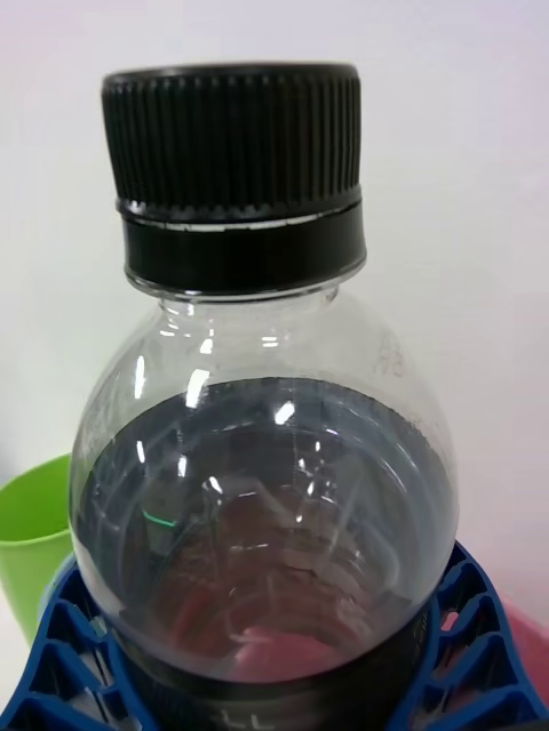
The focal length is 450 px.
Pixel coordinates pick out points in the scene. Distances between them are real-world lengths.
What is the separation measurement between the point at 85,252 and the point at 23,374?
0.30 meters

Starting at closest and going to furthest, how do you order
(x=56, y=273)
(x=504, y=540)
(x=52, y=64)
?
1. (x=504, y=540)
2. (x=52, y=64)
3. (x=56, y=273)

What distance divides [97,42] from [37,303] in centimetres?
30.4

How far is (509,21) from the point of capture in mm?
193

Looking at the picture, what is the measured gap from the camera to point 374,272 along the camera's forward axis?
0.25 meters

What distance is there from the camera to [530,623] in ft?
0.72

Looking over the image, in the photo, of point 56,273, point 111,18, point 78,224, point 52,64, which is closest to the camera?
point 111,18

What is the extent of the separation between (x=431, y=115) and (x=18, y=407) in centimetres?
70.8

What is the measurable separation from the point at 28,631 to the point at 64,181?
1.387ft

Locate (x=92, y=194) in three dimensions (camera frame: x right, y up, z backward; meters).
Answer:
(-0.158, 0.155, -0.397)

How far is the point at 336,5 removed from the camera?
237 millimetres

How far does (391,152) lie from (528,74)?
63 mm

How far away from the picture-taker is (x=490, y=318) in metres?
0.22

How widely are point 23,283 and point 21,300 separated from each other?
0.107 feet

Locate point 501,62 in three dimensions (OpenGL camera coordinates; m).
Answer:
(0.101, 0.134, -0.194)

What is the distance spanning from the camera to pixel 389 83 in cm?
22.1

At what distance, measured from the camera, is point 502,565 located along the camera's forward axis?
10.40 inches

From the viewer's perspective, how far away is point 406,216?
0.23m

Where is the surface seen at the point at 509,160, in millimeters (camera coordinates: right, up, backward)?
(107, 93, -198)

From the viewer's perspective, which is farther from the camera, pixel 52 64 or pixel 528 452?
pixel 52 64

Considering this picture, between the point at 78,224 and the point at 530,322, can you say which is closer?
the point at 530,322

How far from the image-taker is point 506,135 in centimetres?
19.7

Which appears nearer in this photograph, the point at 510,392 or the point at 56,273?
the point at 510,392
